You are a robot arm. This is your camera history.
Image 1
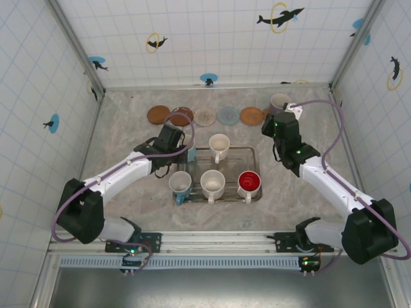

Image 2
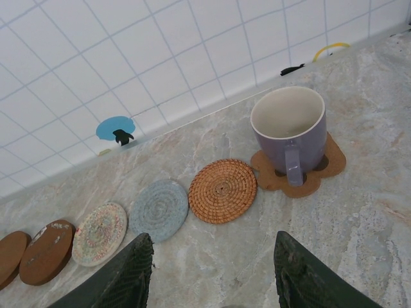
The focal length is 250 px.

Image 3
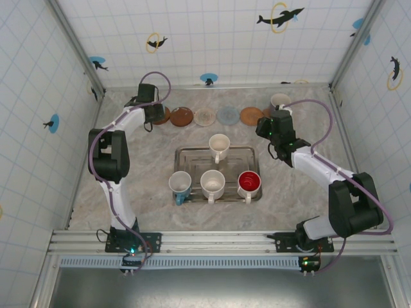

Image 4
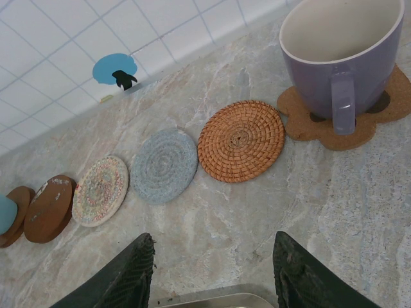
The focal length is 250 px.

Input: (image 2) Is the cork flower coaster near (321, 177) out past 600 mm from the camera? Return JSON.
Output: {"result": false}
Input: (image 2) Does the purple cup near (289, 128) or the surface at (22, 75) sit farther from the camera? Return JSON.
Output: {"result": "surface at (22, 75)"}
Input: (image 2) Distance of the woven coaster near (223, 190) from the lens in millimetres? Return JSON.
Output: {"result_mm": 371}
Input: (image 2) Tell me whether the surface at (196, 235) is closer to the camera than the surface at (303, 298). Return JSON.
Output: {"result": false}
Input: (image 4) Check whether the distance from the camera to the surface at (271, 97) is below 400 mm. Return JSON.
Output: {"result": true}
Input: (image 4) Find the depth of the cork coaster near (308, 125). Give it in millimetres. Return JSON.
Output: {"result_mm": 259}
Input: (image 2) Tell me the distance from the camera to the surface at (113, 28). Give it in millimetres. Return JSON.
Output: {"result_mm": 407}
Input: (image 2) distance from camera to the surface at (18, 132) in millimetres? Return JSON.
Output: {"result_mm": 521}
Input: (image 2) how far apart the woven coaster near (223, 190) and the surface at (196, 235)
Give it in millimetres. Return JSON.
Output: {"result_mm": 74}
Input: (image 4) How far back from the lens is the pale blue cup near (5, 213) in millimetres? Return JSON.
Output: {"result_mm": 411}
